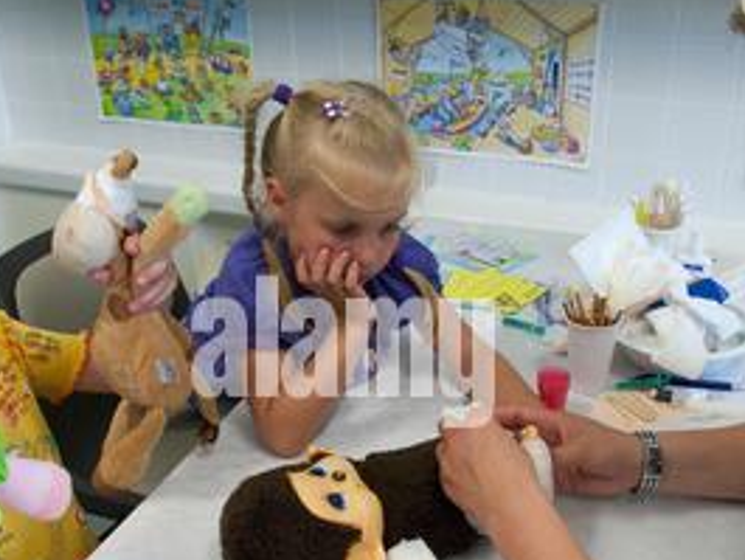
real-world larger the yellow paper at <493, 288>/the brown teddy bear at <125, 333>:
brown teddy bear
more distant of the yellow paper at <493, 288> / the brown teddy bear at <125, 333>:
yellow paper
